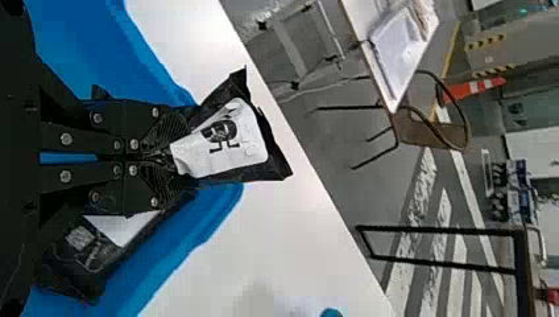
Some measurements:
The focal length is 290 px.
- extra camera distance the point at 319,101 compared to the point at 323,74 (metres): 0.8
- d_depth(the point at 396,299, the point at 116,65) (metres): 2.1
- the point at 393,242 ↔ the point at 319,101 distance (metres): 1.4
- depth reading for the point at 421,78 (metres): 4.1
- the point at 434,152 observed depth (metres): 3.8
